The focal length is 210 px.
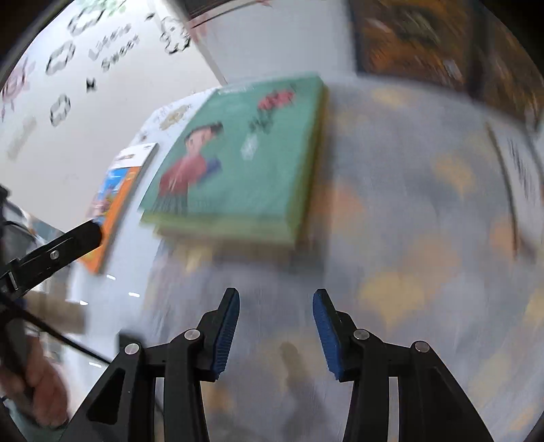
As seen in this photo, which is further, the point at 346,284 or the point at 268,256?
the point at 268,256

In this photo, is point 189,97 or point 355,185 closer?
point 355,185

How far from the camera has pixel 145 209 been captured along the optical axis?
186 mm

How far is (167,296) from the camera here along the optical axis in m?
0.197

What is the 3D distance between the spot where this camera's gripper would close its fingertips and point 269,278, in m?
0.042

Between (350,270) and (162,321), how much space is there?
19.3 centimetres

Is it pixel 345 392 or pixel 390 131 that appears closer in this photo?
pixel 345 392

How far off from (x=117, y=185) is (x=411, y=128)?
0.499 metres

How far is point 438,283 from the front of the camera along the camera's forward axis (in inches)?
4.93

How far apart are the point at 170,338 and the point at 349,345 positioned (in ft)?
0.600

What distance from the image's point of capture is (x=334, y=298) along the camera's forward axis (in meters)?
0.150

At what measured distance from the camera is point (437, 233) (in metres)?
0.138

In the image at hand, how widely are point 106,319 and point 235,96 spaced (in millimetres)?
378

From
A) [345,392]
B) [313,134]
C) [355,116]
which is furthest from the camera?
[355,116]

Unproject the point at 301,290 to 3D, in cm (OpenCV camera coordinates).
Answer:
(2.1, 3.9, 15.9)

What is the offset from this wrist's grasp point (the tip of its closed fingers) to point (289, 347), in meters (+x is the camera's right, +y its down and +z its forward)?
(0.010, 0.045, 0.016)

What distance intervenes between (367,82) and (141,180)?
1.400 ft

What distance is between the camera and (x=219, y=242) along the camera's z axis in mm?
198

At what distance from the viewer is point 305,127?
0.549 feet

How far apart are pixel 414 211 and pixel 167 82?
189.3 cm

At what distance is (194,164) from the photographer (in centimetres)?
19.0

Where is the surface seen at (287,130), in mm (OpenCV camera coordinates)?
(12, -100, 172)

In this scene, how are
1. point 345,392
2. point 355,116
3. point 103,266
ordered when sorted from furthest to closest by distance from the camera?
point 103,266 → point 355,116 → point 345,392

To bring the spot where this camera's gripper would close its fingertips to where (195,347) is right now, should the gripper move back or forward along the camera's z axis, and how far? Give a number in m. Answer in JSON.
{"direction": "back", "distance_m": 0.060}

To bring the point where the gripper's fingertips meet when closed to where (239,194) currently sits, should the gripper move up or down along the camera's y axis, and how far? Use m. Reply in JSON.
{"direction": "up", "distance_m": 0.072}

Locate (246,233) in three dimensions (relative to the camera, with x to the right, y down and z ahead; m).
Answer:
(-0.021, -0.005, 0.154)

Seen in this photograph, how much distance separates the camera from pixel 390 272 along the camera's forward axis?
142 millimetres
